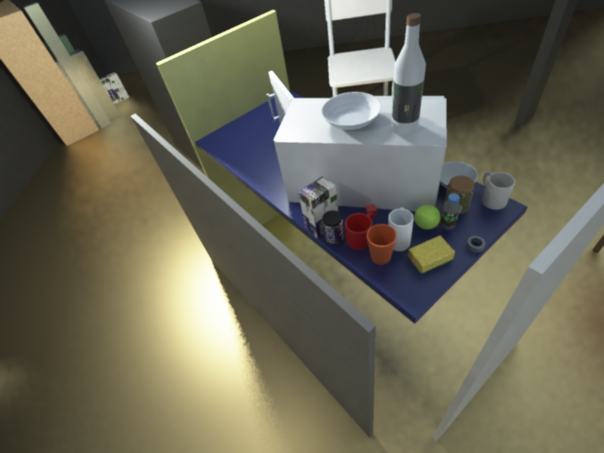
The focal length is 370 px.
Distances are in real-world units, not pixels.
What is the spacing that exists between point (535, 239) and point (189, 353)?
183.7 cm

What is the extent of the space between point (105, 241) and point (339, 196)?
178.7 centimetres

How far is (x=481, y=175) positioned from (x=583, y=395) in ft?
4.20

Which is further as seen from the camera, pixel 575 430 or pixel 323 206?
pixel 575 430

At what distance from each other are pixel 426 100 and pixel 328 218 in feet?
1.58

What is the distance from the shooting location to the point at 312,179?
3.916 ft

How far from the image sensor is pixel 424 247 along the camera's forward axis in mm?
1048

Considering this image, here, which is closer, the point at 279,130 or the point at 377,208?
the point at 279,130

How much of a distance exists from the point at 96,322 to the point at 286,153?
59.70 inches

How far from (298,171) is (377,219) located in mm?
300

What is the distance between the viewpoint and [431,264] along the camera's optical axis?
3.347 feet

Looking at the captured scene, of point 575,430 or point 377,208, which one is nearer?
point 377,208

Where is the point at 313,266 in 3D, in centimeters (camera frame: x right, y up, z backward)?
(6.3, -21.9, -198.8)

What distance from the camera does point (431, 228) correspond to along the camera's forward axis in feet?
3.66

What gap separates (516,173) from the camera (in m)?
2.23

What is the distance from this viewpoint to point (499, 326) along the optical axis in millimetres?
682

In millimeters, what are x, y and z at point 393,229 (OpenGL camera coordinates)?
(257, -7, -1030)

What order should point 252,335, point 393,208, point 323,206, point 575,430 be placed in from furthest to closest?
point 252,335
point 575,430
point 393,208
point 323,206

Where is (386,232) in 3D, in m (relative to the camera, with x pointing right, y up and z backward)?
(0.243, -0.019, -1.060)

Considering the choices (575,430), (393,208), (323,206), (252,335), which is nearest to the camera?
(323,206)

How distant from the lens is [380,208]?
4.013 ft

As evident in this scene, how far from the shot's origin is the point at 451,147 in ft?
8.08

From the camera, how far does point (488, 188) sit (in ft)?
3.68
